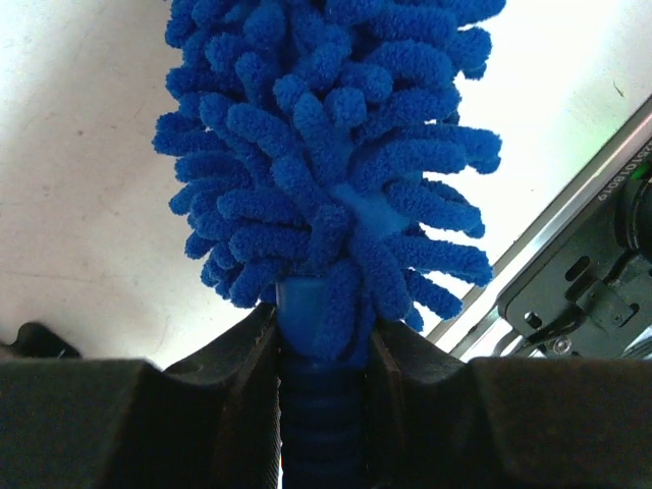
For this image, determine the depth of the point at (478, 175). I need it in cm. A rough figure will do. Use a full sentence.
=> The range from the camera to the point at (478, 175) is 21 cm.
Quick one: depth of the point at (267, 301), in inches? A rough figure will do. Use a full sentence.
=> The point at (267, 301) has a depth from the camera of 5 in.
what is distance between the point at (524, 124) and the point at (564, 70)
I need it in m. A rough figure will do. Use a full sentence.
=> The vector from the point at (524, 124) to the point at (564, 70) has a length of 0.03 m.
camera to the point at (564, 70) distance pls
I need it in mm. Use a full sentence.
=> From where the picture was taken, the point at (564, 70) is about 198 mm away.
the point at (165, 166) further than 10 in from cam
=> nope
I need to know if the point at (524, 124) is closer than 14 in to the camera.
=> yep
